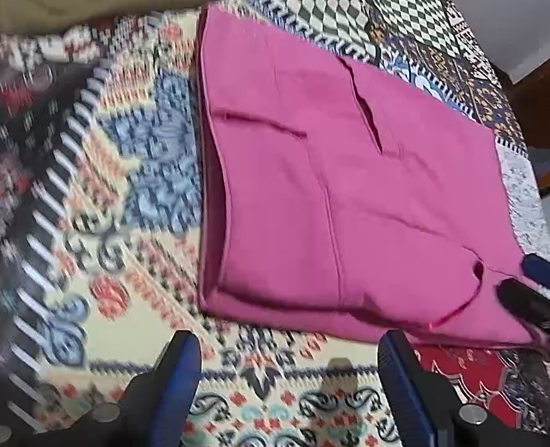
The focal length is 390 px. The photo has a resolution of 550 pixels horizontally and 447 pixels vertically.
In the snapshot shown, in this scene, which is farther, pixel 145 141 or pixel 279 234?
pixel 145 141

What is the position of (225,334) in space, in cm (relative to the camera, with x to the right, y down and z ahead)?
(-1.8, 4.0, 13.5)

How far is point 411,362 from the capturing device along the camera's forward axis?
0.096 metres

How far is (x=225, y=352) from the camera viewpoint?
0.131m

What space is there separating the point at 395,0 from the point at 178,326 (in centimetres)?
55.5

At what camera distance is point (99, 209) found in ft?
0.475

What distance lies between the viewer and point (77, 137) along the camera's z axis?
0.155 meters

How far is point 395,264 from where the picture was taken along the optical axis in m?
0.156

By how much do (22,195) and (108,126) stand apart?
0.178 feet

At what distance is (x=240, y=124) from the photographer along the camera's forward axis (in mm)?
173

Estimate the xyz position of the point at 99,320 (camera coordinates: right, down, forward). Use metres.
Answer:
(-0.063, 0.034, 0.124)

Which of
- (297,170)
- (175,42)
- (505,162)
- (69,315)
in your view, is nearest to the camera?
(69,315)

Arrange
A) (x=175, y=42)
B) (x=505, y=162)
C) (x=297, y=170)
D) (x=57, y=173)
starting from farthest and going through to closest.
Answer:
(x=505, y=162), (x=175, y=42), (x=297, y=170), (x=57, y=173)

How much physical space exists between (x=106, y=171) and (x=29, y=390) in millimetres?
95

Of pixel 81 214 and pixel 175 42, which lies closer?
pixel 81 214

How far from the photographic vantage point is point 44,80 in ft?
0.658

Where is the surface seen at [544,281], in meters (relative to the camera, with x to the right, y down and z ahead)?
(0.196, 0.040, 0.228)

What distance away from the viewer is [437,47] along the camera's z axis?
47.8cm

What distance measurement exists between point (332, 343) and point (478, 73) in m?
0.523

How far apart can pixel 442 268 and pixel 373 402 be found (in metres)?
0.074

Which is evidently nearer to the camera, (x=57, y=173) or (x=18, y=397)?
(x=18, y=397)

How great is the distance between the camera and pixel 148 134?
17.4 centimetres

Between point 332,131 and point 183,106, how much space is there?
0.267 feet
